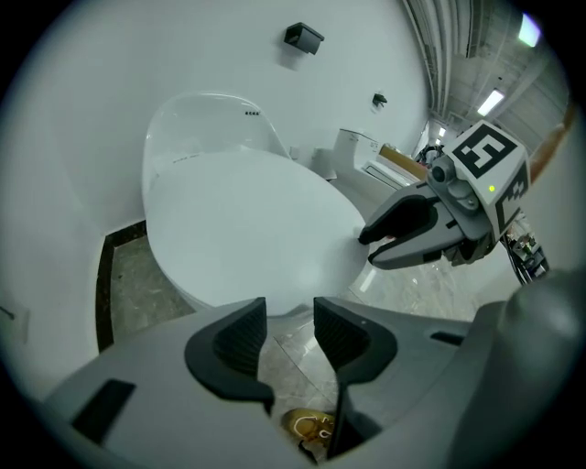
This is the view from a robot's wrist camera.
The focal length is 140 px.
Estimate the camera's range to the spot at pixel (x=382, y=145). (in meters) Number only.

1.667

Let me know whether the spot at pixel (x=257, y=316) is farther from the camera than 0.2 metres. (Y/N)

N

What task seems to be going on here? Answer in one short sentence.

Two grippers seem to be handling a large, smooth white object, with one of them at its edge.

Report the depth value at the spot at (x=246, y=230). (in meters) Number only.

0.168

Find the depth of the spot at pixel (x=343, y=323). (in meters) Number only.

0.063

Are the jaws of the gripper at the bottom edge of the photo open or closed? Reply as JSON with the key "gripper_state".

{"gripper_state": "open"}

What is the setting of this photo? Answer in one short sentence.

It is an indoor space with white walls, a shiny grey floor and bright ceiling lights.

